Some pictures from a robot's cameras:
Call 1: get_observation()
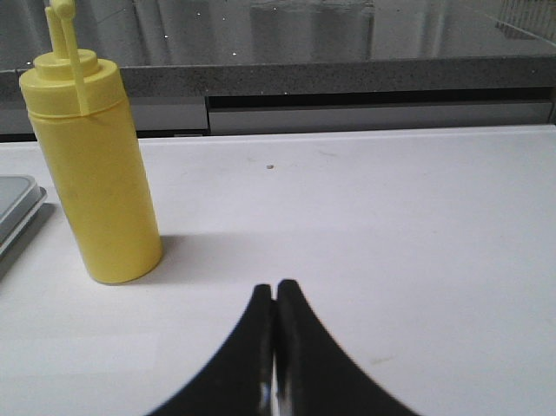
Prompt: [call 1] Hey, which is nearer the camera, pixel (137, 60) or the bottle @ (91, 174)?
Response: the bottle @ (91, 174)

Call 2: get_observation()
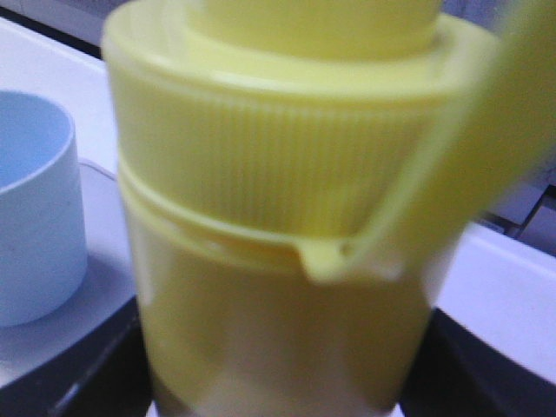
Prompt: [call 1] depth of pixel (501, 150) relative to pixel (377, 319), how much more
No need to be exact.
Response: 0.21 m

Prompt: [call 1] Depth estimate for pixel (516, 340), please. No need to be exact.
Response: 0.29 m

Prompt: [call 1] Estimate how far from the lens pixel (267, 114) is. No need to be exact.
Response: 0.57 m

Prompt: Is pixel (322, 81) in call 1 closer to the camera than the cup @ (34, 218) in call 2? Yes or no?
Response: no

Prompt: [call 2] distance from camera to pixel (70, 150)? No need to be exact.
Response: 0.16 m

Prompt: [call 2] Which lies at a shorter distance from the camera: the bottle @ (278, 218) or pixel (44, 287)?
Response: the bottle @ (278, 218)

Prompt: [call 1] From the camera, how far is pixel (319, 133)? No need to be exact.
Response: 0.58 m

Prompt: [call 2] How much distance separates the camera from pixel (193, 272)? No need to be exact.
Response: 0.06 m

